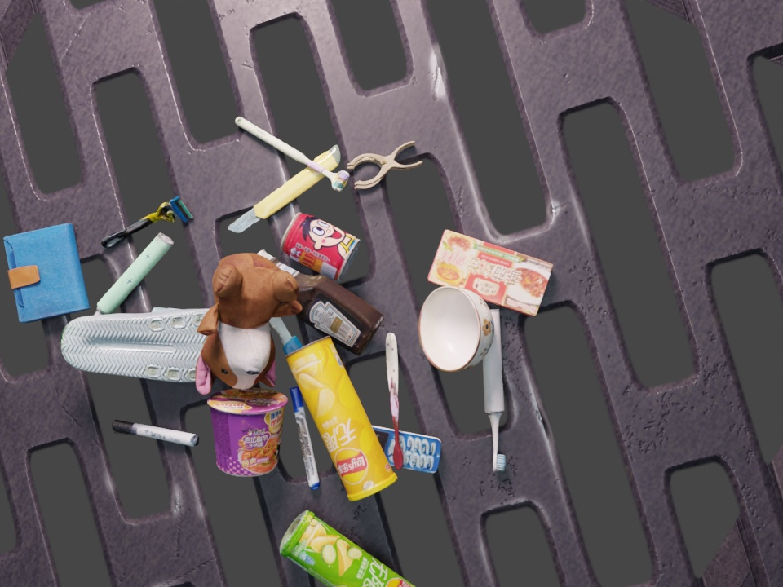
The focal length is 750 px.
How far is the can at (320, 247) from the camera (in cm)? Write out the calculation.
Edge pixels: (286, 229), (350, 262)
True size across the line of sight ~ 9.9 cm
Size in the image = sqrt((350 - 286)**2 + (262 - 229)**2) = 72 px
Depth = focal length * true size / size in the image = 750 * 9.9 / 72 = 103.1 cm
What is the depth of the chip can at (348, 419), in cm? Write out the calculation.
Edge pixels: (305, 345), (375, 494)
True size across the line of sight ~ 22.1 cm
Size in the image = sqrt((375 - 305)**2 + (494 - 345)**2) = 165 px
Depth = focal length * true size / size in the image = 750 * 22.1 / 165 = 100.5 cm
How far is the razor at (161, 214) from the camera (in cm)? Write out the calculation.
Edge pixels: (103, 247), (186, 207)
True size across the line of sight ~ 13.5 cm
Size in the image = sqrt((186 - 103)**2 + (247 - 207)**2) = 92 px
Depth = focal length * true size / size in the image = 750 * 13.5 / 92 = 110.1 cm
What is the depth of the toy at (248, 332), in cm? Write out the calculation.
Edge pixels: (247, 252), (205, 395)
True size across the line of sight ~ 19.6 cm
Size in the image = sqrt((247 - 205)**2 + (395 - 252)**2) = 149 px
Depth = focal length * true size / size in the image = 750 * 19.6 / 149 = 98.7 cm
